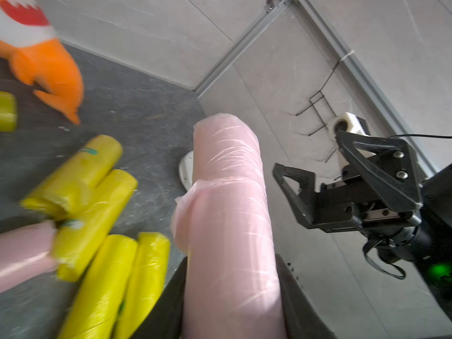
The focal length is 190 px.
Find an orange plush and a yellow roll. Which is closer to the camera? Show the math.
Orange plush: at (7, 26), depth ≈ 26.7 cm
Yellow roll: at (91, 318), depth ≈ 20.7 cm
Depths: 20.7 < 26.7
Closer to the camera: yellow roll
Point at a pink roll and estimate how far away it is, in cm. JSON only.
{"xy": [7, 258], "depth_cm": 18.6}
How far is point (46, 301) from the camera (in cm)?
21.7
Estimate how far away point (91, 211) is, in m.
0.253
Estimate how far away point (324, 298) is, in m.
0.635
